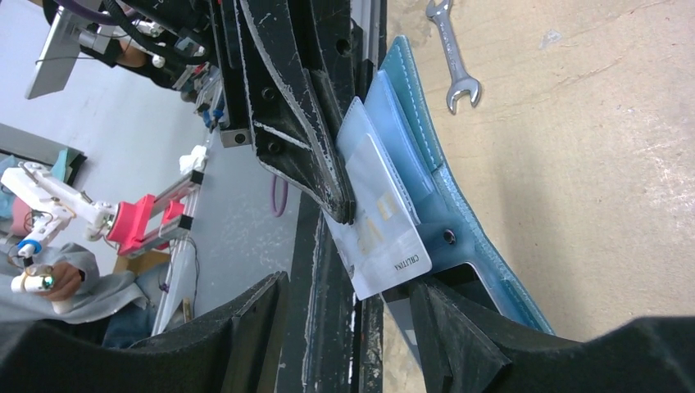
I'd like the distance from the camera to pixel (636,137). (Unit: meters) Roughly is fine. approx. 0.23 meters
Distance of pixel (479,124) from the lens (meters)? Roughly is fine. approx. 0.32 meters
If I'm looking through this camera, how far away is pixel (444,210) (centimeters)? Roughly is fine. approx. 12 centimeters
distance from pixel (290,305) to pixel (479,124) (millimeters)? approx. 289 millimeters
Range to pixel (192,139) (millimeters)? approx. 2874 millimeters
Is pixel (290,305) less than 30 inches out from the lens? yes
